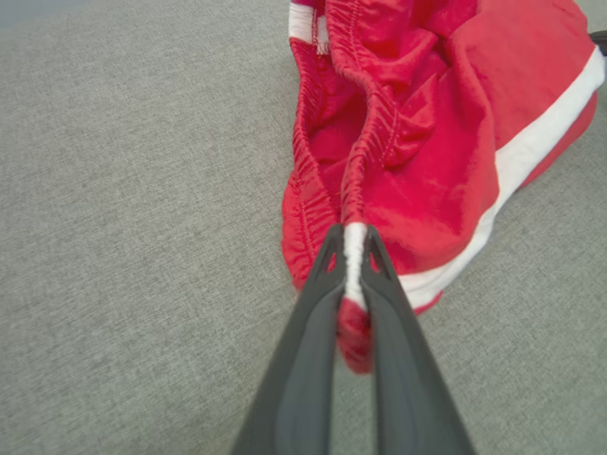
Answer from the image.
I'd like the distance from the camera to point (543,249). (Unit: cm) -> Approximately 14.5 cm.
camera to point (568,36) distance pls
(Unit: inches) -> Around 5.6 in.
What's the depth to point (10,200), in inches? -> 6.3 in from the camera.
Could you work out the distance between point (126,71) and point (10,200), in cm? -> Straight line: 10.1 cm.
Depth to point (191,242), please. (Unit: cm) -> About 14.7 cm.
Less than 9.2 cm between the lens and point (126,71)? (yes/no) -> No
